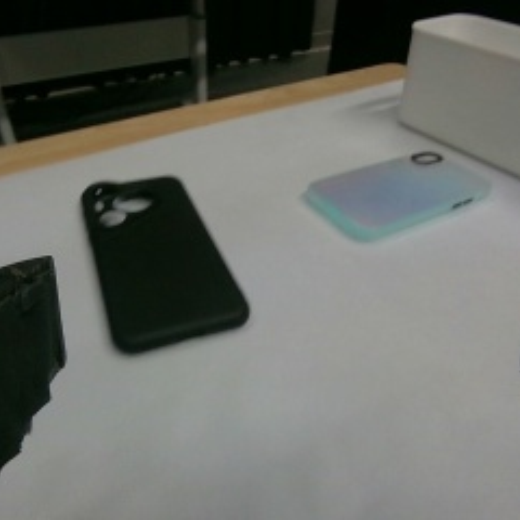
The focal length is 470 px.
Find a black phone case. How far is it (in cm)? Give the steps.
Location: (174, 300)
Edges: (97, 273), (212, 242)
Apparent size = √((212 − 97)² + (273 − 242)²) = 119 px
Real size ≈ 7.4 cm
Depth = focal length × real size / apparent size = 470 × 7.4 / 119 = 29.2 cm
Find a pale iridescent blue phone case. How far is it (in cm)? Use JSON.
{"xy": [388, 196], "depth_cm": 36.4}
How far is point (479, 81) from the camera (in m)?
0.402
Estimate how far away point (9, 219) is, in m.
0.335
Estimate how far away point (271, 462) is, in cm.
20.7
